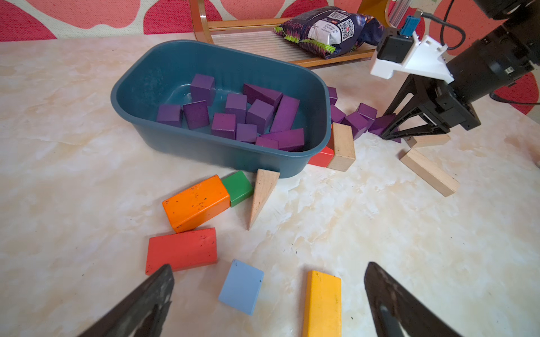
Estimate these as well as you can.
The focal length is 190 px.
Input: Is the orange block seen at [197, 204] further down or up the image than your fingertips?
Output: up
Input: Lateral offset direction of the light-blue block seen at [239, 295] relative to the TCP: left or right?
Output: left
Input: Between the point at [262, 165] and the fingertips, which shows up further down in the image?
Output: the fingertips
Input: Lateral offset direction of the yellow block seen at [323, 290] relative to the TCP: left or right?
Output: right
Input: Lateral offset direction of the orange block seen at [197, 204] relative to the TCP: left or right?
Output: left
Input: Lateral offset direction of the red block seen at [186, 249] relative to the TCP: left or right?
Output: left
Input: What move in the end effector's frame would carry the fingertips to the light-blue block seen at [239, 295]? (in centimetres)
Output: left 2.2 cm, down 6.7 cm, forward 2.8 cm
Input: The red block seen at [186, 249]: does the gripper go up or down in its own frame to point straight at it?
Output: down
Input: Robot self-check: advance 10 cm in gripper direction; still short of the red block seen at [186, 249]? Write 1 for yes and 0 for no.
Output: 0
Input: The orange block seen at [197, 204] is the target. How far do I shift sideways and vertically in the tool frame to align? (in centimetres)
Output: left 6.8 cm, down 2.8 cm
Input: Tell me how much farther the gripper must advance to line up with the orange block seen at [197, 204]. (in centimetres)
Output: approx. 8.7 cm
